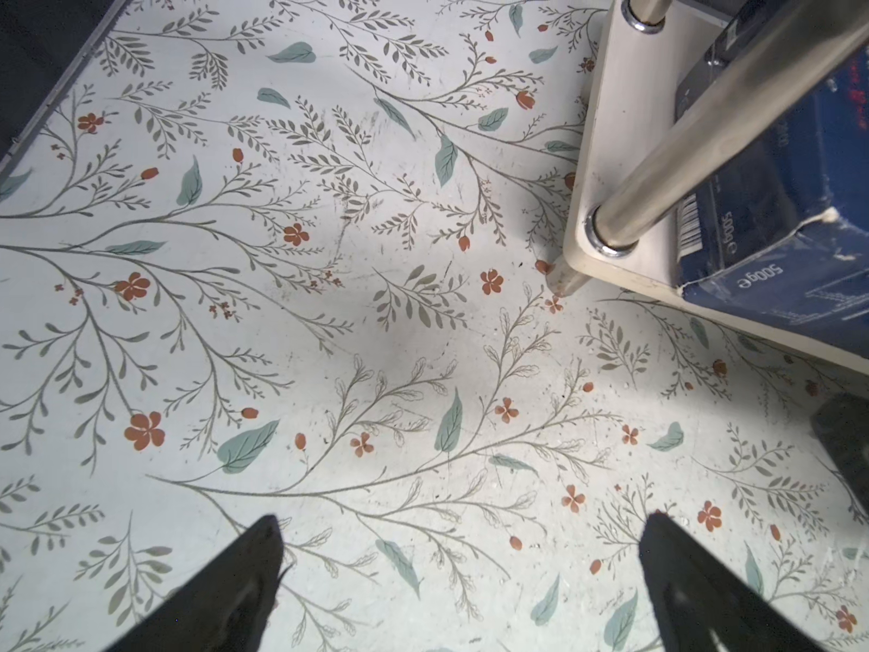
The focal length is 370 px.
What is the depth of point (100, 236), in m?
0.208
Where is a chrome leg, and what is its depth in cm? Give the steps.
Position in the image: (701, 153)
Endpoints: (722, 72), (767, 127)
Size in the image = sqrt((767 - 722)^2 + (127 - 72)^2) = 71 px
Actual size: about 2.3 cm
Distance from the camera = focal length * actual size / size in the image = 370 * 2.3 / 71 = 12.0 cm
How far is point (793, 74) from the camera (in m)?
0.099
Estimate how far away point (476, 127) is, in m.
0.274
